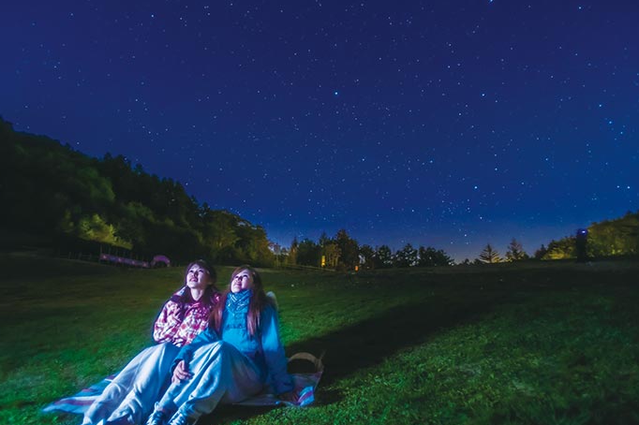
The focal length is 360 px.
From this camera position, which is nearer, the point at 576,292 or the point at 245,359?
the point at 245,359

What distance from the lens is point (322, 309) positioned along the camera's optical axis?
11743 mm

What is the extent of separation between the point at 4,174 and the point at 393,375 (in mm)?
50535

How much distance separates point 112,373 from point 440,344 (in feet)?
20.4

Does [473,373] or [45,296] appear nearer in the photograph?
[473,373]

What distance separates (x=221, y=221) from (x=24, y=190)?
28.6m

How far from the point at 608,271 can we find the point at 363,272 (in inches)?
497

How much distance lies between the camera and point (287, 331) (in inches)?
363

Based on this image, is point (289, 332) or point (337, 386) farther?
point (289, 332)

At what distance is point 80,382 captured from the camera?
6172 millimetres

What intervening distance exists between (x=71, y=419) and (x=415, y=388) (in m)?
4.62

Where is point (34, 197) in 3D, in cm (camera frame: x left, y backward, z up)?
(3201, -3966, 158)

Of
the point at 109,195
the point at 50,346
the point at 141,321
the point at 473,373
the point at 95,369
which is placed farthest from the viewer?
the point at 109,195

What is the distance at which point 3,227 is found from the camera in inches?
1575

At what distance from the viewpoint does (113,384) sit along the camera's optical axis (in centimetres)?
413

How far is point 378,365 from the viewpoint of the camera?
20.1 feet

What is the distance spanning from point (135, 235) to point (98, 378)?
138 ft

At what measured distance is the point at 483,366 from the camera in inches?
218

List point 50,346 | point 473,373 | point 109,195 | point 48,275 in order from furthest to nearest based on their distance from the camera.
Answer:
1. point 109,195
2. point 48,275
3. point 50,346
4. point 473,373

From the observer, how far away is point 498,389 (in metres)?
4.68

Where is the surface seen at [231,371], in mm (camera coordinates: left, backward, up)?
(1093, -4422, -1983)

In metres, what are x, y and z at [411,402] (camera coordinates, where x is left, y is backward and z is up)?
(-1.18, -4.58, -2.43)

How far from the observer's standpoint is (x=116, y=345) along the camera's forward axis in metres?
8.50
